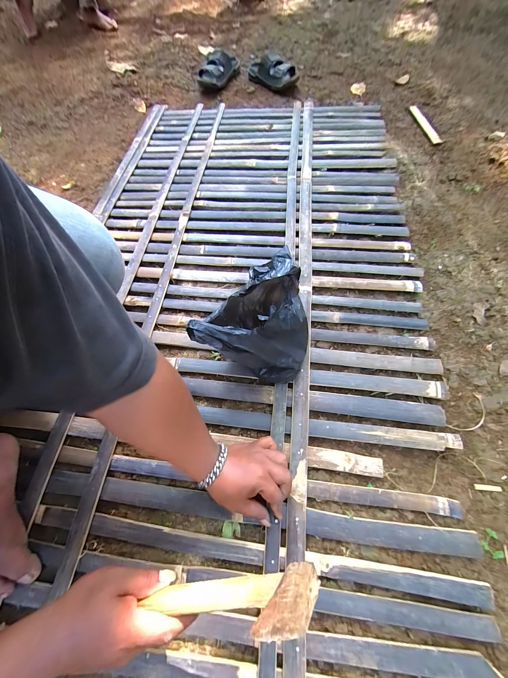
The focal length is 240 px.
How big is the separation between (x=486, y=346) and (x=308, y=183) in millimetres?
623

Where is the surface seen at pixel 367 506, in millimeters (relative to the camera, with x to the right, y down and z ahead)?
(184, 273, 397)

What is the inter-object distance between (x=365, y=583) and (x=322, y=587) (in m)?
0.061

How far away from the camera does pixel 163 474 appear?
419mm

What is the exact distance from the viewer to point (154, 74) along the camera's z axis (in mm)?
1244

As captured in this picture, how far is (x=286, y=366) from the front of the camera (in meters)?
0.419

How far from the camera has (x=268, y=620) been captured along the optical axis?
193 millimetres

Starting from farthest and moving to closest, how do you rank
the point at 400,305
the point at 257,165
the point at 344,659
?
the point at 257,165 → the point at 400,305 → the point at 344,659

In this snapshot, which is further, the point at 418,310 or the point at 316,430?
the point at 418,310

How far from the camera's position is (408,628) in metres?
0.332

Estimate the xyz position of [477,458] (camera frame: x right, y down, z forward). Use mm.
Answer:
(383, 205, 419)

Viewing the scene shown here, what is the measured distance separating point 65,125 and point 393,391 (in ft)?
5.103

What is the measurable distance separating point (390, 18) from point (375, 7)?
0.164m

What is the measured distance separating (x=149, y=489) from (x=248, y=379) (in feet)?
0.821

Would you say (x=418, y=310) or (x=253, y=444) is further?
(x=418, y=310)

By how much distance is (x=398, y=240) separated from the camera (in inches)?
24.71

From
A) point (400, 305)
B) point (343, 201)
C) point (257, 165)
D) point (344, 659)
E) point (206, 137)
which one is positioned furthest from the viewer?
point (206, 137)

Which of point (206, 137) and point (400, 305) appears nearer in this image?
point (400, 305)

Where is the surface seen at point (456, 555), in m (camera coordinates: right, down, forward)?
(0.300, 0.320, 0.361)

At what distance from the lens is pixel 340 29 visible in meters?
1.194

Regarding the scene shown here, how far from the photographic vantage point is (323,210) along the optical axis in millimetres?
695

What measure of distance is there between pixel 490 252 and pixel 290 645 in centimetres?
86.8

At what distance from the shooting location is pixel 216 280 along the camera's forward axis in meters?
0.607
